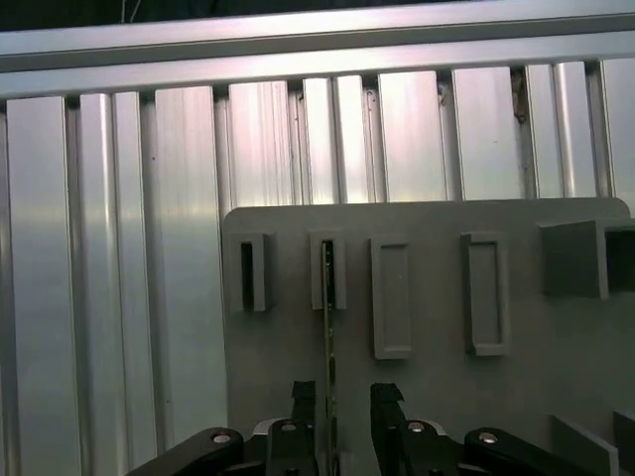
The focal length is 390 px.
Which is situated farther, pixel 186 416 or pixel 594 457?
pixel 186 416

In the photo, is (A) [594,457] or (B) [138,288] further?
(B) [138,288]

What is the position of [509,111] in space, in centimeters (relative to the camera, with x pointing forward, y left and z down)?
(20.7, -10.3, -7.0)

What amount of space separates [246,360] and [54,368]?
103mm

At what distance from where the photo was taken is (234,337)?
7.77 inches

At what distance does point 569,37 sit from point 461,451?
219mm

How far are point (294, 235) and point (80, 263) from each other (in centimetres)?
11.6

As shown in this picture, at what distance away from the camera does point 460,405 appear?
0.193m

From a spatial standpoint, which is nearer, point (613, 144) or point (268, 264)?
point (268, 264)

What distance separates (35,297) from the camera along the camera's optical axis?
20.5cm

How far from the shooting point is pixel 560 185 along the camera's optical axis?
205 millimetres

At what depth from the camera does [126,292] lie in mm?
206

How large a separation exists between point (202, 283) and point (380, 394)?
4.30 inches

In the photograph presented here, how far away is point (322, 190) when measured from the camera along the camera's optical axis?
206 mm

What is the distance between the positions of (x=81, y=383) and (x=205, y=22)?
202mm

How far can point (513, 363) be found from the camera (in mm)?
194

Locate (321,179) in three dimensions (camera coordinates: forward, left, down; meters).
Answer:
(0.207, -0.003, -0.033)

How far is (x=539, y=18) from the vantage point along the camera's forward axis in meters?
0.208

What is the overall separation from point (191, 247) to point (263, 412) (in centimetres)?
9.1

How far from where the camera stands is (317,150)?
0.208 meters

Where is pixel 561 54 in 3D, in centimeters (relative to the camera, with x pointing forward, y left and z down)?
(20.8, -13.1, -10.2)
